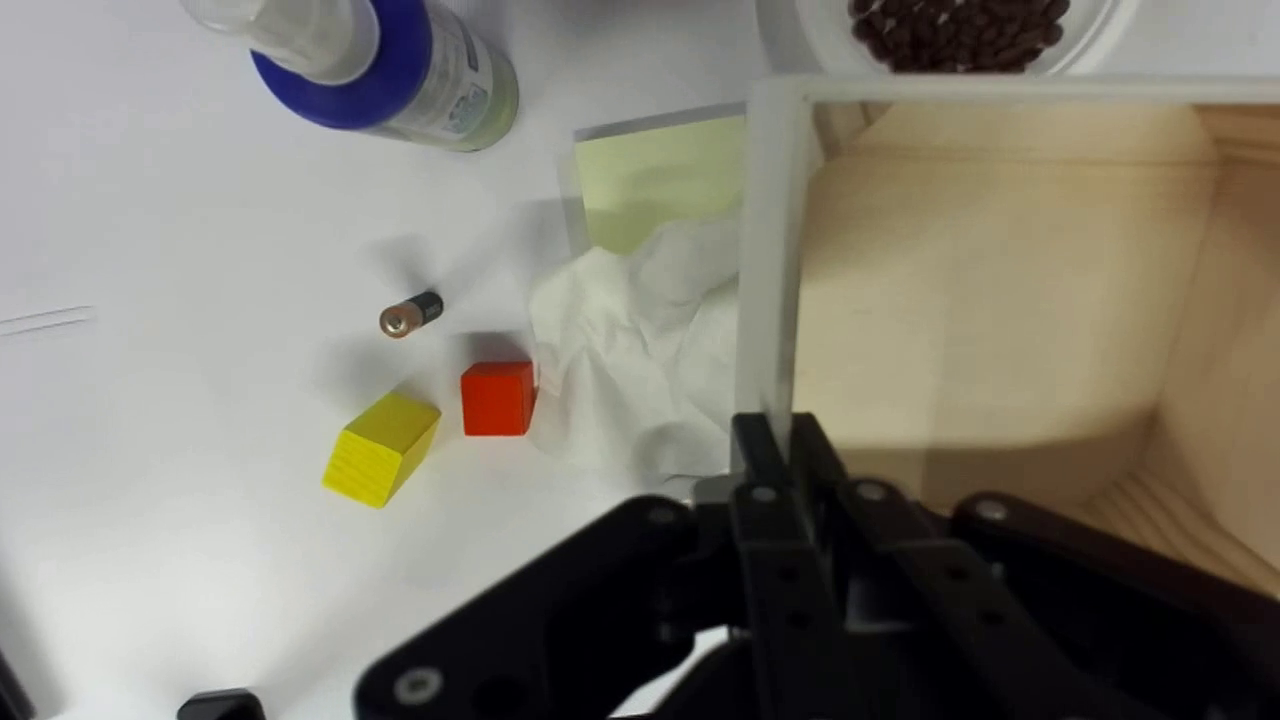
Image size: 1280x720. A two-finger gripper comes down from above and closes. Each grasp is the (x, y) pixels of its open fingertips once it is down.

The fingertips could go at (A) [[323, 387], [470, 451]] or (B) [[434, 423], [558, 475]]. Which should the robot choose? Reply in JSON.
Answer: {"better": "A", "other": "finger_hits_object"}

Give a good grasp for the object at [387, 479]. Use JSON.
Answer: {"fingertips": [[334, 422], [439, 465]]}

